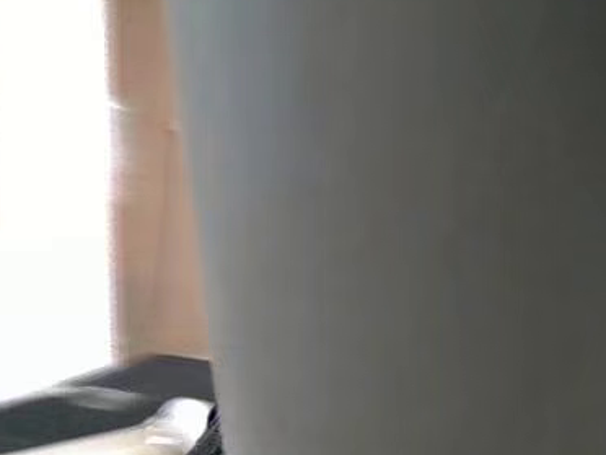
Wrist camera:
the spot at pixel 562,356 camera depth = 0.045 m
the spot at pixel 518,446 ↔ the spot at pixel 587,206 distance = 0.019 m
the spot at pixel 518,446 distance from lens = 0.048 m
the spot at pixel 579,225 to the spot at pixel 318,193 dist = 0.018 m
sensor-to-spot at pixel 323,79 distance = 0.046 m
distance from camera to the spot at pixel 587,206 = 0.042 m
